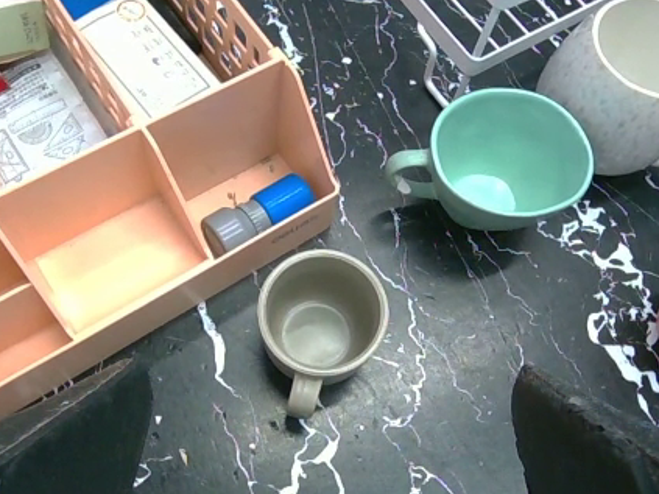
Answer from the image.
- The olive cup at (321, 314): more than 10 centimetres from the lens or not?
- Yes.
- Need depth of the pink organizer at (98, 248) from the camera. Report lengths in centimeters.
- 33.5 centimetres.
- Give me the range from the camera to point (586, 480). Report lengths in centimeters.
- 10.0 centimetres.
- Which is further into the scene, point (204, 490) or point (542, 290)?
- Point (542, 290).
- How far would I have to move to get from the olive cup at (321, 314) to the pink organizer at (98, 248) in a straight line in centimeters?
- 12.9 centimetres.
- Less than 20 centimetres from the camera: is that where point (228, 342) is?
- No.
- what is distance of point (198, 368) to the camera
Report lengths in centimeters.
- 34.1 centimetres.
